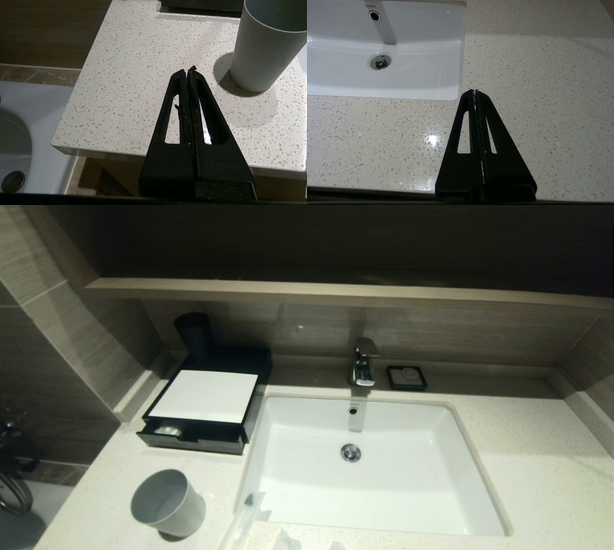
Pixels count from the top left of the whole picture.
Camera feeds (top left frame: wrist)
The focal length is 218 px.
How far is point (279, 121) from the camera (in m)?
0.26
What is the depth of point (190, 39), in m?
0.34
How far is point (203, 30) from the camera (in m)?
0.35
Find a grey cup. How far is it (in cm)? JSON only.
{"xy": [272, 35], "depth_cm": 21.4}
